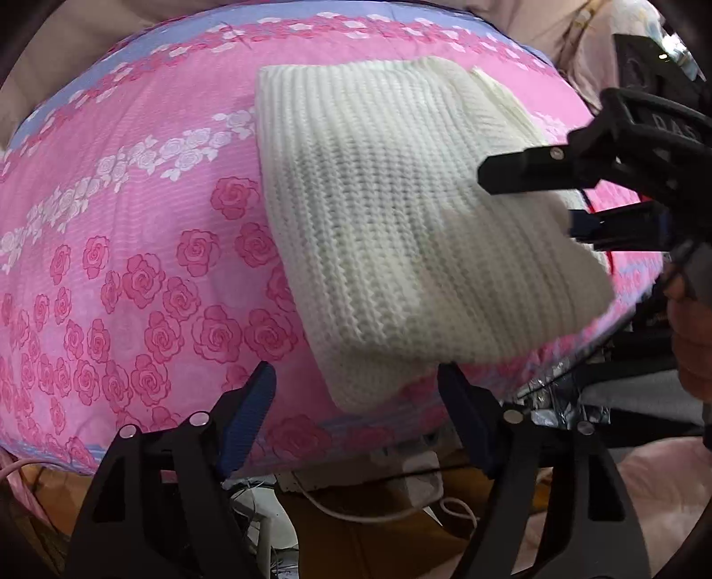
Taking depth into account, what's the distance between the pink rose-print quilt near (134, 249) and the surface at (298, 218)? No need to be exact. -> Roughly 5 in.
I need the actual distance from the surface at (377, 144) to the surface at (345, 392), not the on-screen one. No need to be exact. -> approx 5 in
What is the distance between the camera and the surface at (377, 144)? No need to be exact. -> The depth is 5 in.
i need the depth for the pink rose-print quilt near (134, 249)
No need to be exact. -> Somewhere near 6 in.
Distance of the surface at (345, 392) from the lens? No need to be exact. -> The depth is 5 in.
